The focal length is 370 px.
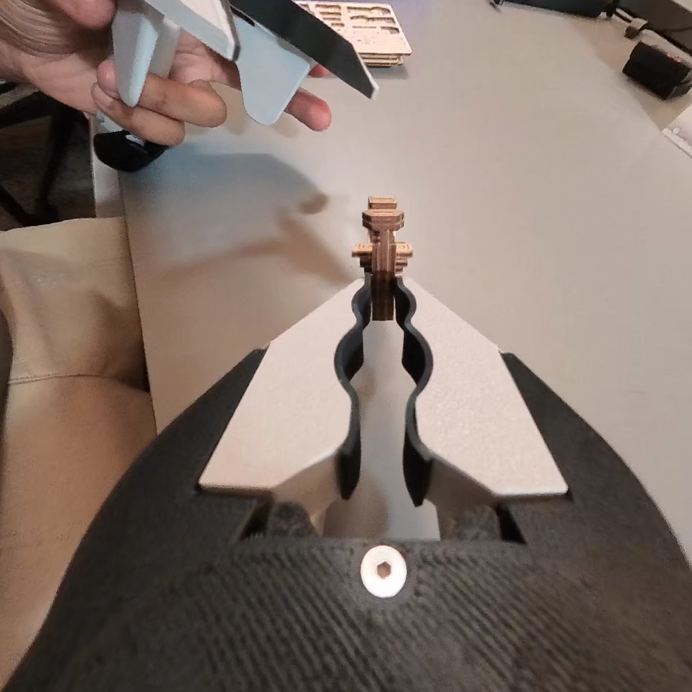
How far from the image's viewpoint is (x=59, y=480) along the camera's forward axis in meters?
0.214

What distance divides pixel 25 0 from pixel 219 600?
0.818 ft

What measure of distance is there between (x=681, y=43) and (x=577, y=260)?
0.412 m

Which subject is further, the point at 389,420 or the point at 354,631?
the point at 389,420

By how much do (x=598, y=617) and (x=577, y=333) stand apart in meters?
0.183

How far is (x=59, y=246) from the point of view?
0.316m

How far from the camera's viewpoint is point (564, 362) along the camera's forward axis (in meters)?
0.187

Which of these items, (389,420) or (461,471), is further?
(389,420)

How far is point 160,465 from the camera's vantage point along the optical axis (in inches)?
2.90

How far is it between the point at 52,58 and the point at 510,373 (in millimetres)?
270

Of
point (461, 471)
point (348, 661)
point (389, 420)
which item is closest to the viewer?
point (348, 661)

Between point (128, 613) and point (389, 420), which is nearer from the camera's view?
point (128, 613)

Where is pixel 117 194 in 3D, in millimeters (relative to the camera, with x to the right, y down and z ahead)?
(-366, -254, 640)

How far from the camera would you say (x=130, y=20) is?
5.25 inches

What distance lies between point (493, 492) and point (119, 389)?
0.249m

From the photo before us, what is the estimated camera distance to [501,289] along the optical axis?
0.679 feet

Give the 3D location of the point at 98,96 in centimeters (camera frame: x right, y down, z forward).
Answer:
(-12.0, -12.5, 18.9)

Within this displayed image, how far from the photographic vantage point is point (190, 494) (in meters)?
0.069

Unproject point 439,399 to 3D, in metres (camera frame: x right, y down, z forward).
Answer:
(0.021, 0.011, 0.081)

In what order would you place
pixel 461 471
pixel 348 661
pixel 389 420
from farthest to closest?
pixel 389 420, pixel 461 471, pixel 348 661

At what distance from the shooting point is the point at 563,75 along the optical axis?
0.318m

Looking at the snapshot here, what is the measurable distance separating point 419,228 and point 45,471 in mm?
240

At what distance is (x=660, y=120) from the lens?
0.292 metres
